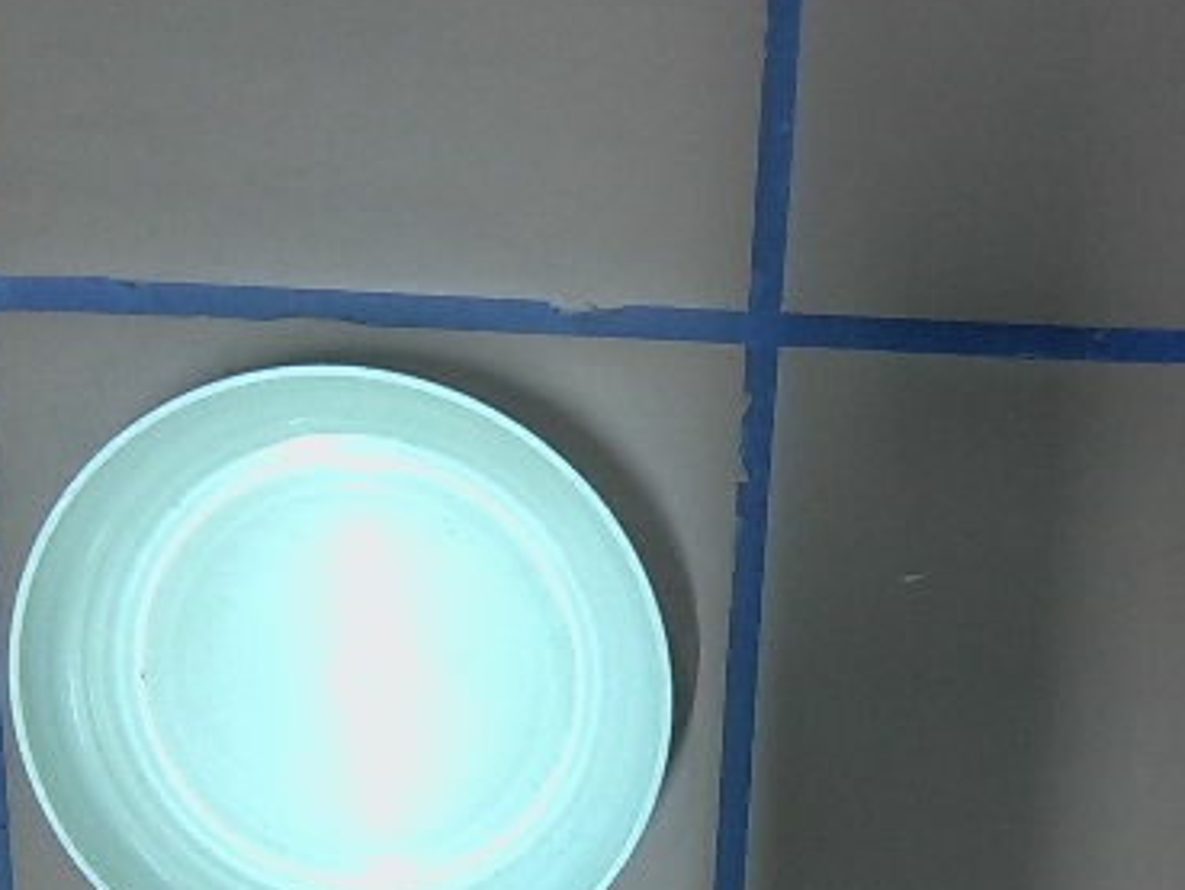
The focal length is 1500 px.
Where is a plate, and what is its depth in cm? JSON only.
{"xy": [342, 689], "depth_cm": 46.6}
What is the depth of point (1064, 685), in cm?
46.9
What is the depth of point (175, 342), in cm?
44.6
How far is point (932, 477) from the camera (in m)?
0.454
